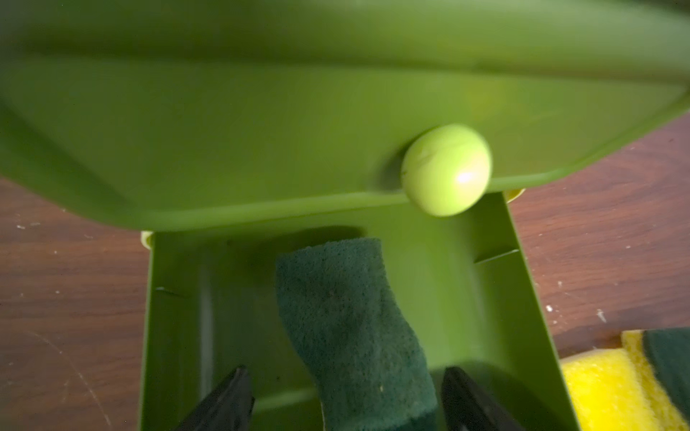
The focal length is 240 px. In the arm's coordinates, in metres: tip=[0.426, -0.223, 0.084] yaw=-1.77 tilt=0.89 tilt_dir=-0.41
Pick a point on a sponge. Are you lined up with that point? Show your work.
Sponge: at (347, 316)
Going straight down, the gripper lands at: (331, 360)
Gap right in the image ≈ 0.007 m
Gap up in the image ≈ 0.019 m
Image right, in the arm's axes = (cos(yaw), sin(yaw)) = (cos(-1.77), sin(-1.77)) = (-0.198, -0.980)
Image up, in the arm's axes = (-sin(yaw), cos(yaw)) = (0.980, -0.198)
Move = gap right × image right + gap up × image up = 0.007 × (-0.198, -0.980) + 0.019 × (0.980, -0.198) = (0.017, -0.011) m
Goal = tip + move = (0.426, -0.223) + (0.017, -0.011) = (0.443, -0.234) m
Length of the move = √(0.017² + (-0.011)²) = 0.02025 m
Lined up (within 0.02 m)? 0.02025 ≥ 0.02, so no
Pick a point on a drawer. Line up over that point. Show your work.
Drawer: at (486, 299)
Going straight down, the gripper lands at: (331, 360)
Gap right in the image ≈ 0.112 m
Gap up in the image ≈ 0.033 m
Image right, in the arm's axes = (cos(yaw), sin(yaw)) = (cos(-1.77), sin(-1.77)) = (-0.198, -0.980)
Image up, in the arm's axes = (-sin(yaw), cos(yaw)) = (0.980, -0.198)
Move = gap right × image right + gap up × image up = 0.112 × (-0.198, -0.980) + 0.033 × (0.980, -0.198) = (0.010, -0.116) m
Goal = tip + move = (0.426, -0.223) + (0.010, -0.116) = (0.436, -0.339) m
Length of the move = √(0.010² + (-0.116)²) = 0.116 m
Lined up before moving (within 0.02 m)? 0.116 ≥ 0.02, so no
